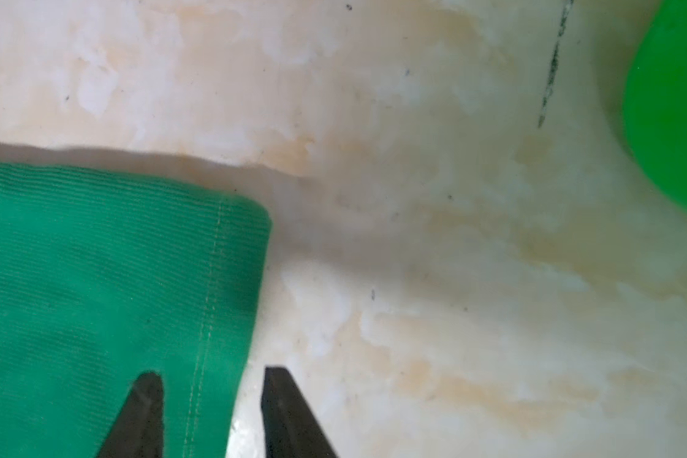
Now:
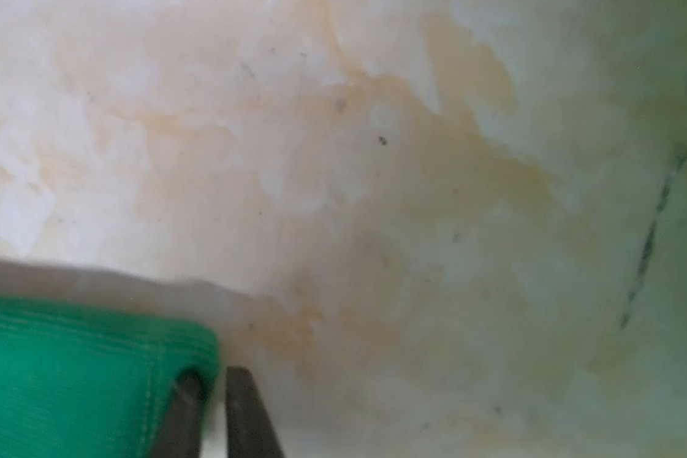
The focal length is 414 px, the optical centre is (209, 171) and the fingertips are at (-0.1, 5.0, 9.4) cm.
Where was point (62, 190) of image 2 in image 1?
[122, 68]
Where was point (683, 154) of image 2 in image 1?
out of view
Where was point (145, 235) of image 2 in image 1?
[183, 95]
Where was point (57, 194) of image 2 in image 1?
[119, 71]
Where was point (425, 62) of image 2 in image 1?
out of view
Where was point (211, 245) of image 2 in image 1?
[230, 97]
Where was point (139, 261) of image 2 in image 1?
[179, 114]
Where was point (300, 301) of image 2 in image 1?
[297, 131]
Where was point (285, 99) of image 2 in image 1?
out of view
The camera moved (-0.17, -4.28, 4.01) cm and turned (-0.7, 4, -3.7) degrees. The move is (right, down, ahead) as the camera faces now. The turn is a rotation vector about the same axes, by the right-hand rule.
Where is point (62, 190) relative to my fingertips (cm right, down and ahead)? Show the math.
Match in image 1: (122, 68)
Lens distortion: small, but non-square pixels can throw off triangulation
Depth by eye ≈ 10.5 cm
Right of the camera = (x - centre x) · depth / focal length = (62 - 209) · 10.5 / 414 = -3.7 cm
Down from the camera = (y - centre y) · depth / focal length = (190 - 171) · 10.5 / 414 = 0.5 cm
From the fingertips = (right, down, depth) - fingertips = (-3.7, 0.5, 10.5) - (-0.1, 5.0, 9.4) = (-3.6, -4.5, 1.1) cm
If I closed now, would that point be between the fingertips? no
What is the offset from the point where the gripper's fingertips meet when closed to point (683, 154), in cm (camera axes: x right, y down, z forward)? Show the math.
Match in image 1: out of view, so can't triangulate
Depth by eye ≈ 9.4 cm
Right of the camera = (x - centre x) · depth / focal length = (683 - 209) · 9.4 / 414 = 10.8 cm
Down from the camera = (y - centre y) · depth / focal length = (154 - 171) · 9.4 / 414 = -0.4 cm
From the fingertips = (right, down, depth) - fingertips = (10.8, -0.4, 9.4) - (-0.1, 5.0, 9.4) = (10.9, -5.4, 0.0) cm
If I closed now, would that point be between the fingertips? no
